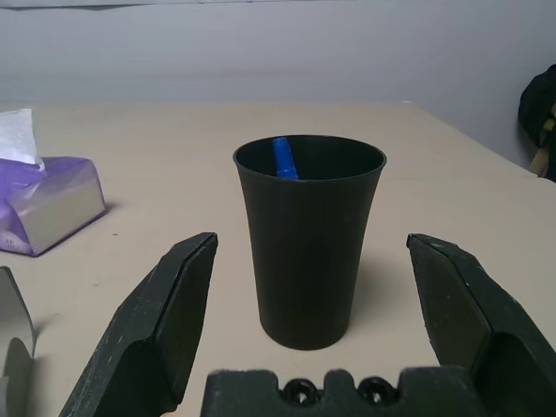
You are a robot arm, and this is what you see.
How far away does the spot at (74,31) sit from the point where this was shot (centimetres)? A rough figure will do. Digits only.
131
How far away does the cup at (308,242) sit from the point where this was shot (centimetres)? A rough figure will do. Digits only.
19
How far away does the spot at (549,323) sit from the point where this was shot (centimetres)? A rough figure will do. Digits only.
24
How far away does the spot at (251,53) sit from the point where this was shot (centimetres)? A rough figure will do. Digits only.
133
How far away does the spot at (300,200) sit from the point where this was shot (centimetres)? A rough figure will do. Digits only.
17
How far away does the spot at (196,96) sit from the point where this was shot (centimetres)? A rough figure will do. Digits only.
140
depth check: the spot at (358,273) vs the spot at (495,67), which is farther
spot at (495,67)
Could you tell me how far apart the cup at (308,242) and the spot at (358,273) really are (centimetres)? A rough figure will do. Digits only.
12
